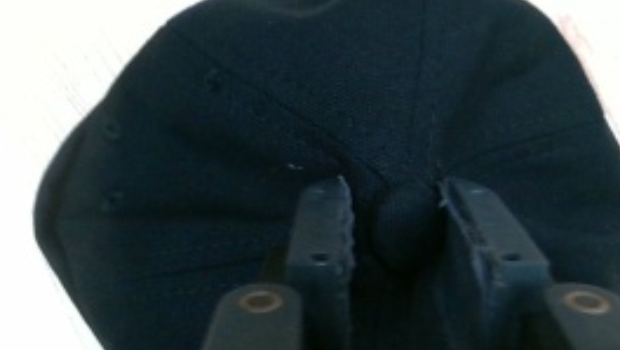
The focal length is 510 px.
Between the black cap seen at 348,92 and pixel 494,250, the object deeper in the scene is the black cap seen at 348,92.
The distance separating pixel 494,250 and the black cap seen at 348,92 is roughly 5.8 centimetres.
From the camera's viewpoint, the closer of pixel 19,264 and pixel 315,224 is pixel 315,224.
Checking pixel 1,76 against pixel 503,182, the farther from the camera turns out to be pixel 1,76.
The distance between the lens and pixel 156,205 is 13.5 centimetres.
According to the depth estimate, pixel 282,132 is 12.0 centimetres from the camera.
